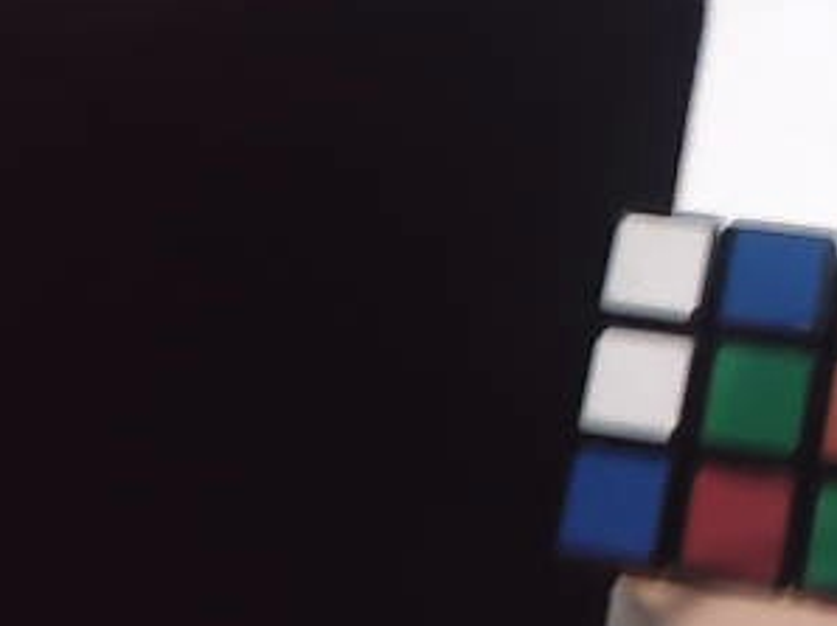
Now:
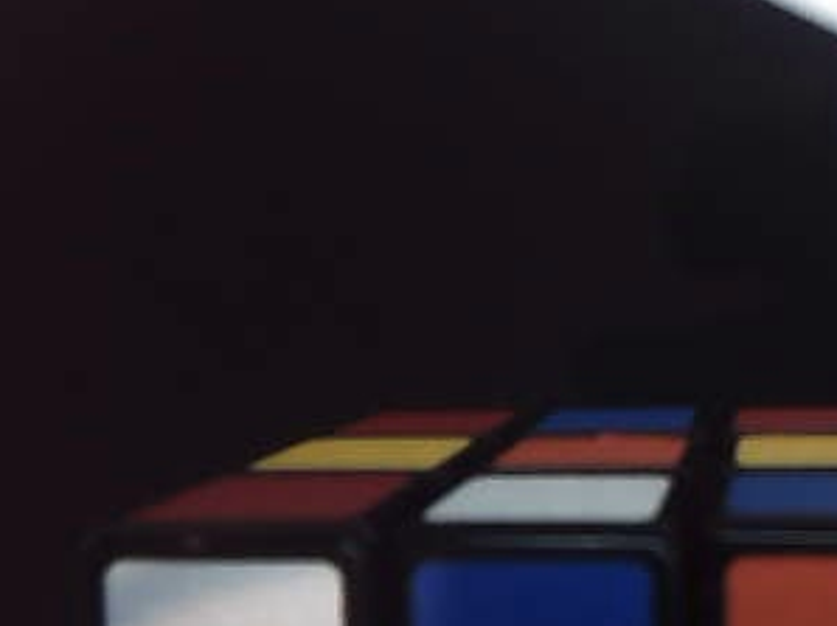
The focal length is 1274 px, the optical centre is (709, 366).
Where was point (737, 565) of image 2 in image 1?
moved
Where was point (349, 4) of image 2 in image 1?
out of view
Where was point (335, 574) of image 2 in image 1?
moved
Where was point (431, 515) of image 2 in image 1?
on the gripper
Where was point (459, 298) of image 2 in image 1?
out of view
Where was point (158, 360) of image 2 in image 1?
out of view
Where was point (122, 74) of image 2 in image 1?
out of view
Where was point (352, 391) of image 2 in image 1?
out of view
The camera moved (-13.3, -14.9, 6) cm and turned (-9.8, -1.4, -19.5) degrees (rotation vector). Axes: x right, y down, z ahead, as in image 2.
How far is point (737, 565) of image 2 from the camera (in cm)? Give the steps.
Match in image 1: it moved, so can't triangulate
Depth ~ 8.0 cm
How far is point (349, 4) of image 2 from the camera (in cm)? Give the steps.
Match in image 1: out of view, so can't triangulate
Depth ~ 23.0 cm
